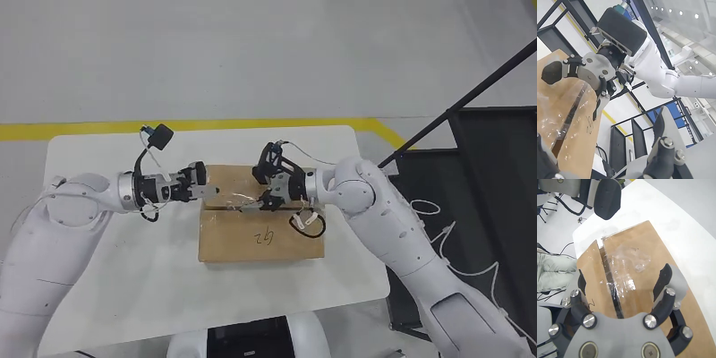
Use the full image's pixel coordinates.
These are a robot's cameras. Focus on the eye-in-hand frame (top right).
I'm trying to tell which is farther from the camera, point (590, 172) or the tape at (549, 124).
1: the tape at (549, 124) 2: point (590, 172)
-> 2: point (590, 172)
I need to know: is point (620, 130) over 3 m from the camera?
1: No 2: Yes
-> 1: No
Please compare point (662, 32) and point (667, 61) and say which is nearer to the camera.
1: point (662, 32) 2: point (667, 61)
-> 2: point (667, 61)
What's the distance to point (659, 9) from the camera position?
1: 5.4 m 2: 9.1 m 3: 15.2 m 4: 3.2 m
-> 1: 5.4 m
